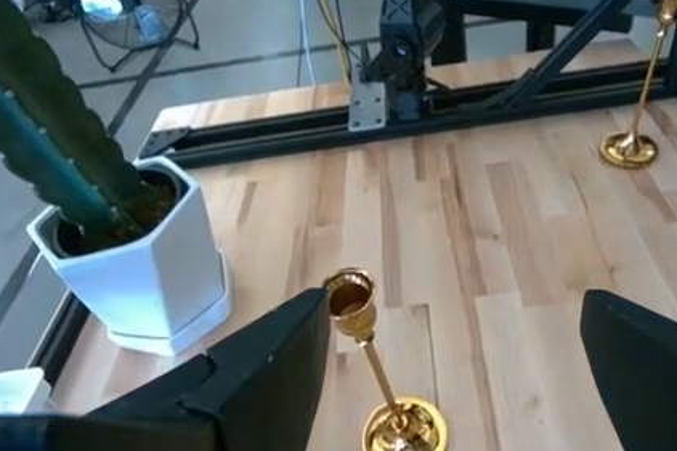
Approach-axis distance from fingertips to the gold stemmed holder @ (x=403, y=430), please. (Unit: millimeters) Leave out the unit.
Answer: 227
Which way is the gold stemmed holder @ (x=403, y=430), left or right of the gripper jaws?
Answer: left
